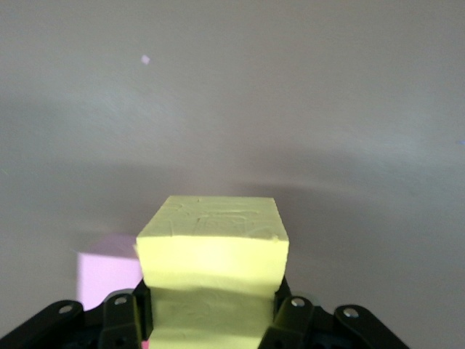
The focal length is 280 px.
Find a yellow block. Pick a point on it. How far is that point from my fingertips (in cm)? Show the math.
Where the fingertips would meet: pixel (217, 284), depth ≈ 16.4 cm
Yellow block: pixel (212, 252), depth ≈ 11.8 cm
Ahead = object depth − fingertip depth = 11.8 − 16.4 = -4.6 cm
Right of the fingertips ≈ 0.1 cm
Down from the fingertips ≈ -3.1 cm
Distance = √(ahead² + right² + down²) = √((-4.6)² + 0.1² + (-3.1)²) = 5.5 cm
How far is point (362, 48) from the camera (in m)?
0.30
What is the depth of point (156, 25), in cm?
29.8
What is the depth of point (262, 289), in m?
0.13
